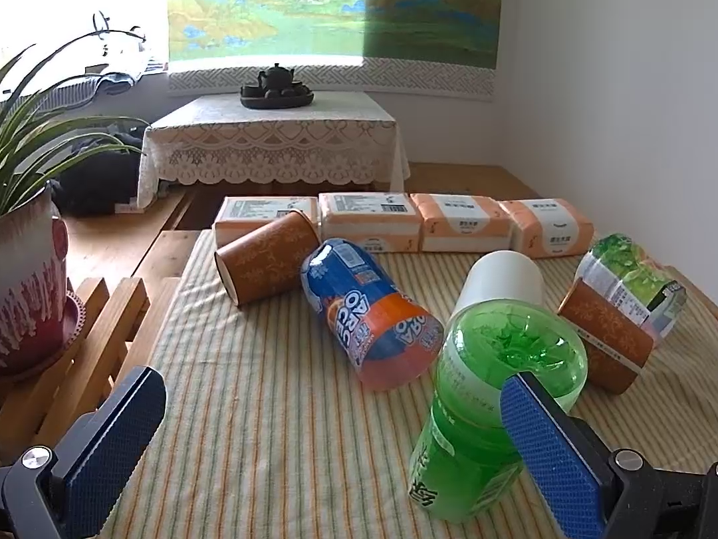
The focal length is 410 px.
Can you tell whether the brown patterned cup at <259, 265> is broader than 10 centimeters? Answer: no
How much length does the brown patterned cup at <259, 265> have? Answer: 9.2 centimeters
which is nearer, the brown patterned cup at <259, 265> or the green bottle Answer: the green bottle
